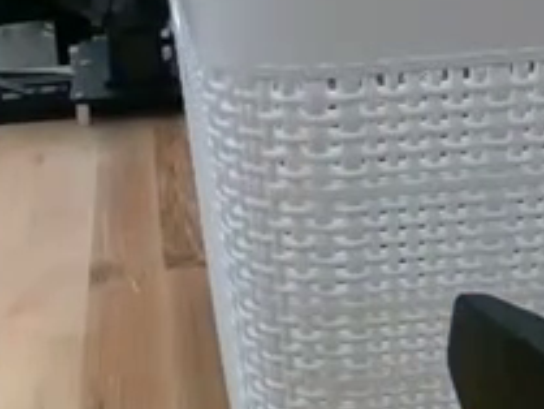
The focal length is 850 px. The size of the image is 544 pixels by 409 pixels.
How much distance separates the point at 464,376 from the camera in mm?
108

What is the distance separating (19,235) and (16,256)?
0.094 ft

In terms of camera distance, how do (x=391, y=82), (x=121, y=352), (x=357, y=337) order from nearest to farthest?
(x=391, y=82), (x=357, y=337), (x=121, y=352)

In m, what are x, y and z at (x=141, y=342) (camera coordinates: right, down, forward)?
(-0.065, 0.069, 0.417)

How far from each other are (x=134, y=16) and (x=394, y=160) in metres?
0.573

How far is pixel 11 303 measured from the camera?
17.72 inches

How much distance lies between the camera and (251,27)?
158 millimetres

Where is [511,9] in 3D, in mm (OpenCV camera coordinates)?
(42, -35, 159)

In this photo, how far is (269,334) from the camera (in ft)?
0.619

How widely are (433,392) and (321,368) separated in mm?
28

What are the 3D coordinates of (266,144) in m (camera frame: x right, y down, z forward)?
(-0.002, -0.012, 0.166)

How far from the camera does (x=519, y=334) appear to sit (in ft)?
0.317

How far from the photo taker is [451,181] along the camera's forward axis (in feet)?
0.565

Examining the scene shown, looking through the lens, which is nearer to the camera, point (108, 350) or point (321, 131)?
point (321, 131)

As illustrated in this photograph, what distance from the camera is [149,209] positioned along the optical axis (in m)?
0.556

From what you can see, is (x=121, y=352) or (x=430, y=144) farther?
(x=121, y=352)

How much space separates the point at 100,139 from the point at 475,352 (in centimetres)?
60.0

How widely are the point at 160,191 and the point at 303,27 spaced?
0.436 m

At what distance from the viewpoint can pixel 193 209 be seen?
555 millimetres

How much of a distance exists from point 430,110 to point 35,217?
0.426 meters

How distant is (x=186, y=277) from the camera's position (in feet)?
1.552

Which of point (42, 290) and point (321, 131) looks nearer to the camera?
point (321, 131)

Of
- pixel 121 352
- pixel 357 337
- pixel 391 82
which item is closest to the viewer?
pixel 391 82
